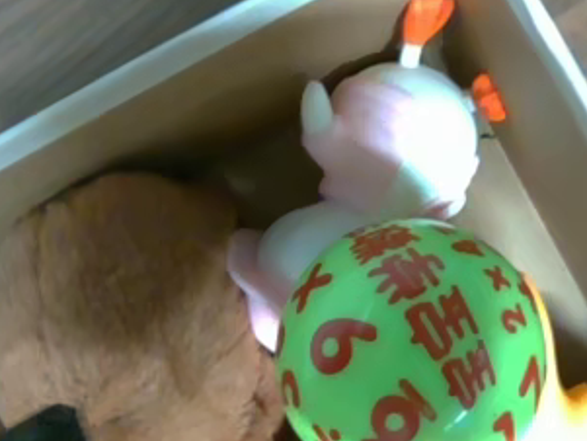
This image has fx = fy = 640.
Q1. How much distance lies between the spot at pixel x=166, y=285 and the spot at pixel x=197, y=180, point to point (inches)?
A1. 3.0 in

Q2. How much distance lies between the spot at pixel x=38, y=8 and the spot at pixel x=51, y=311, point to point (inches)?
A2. 6.2 in

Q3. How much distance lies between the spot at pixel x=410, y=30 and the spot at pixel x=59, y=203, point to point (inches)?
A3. 4.4 in

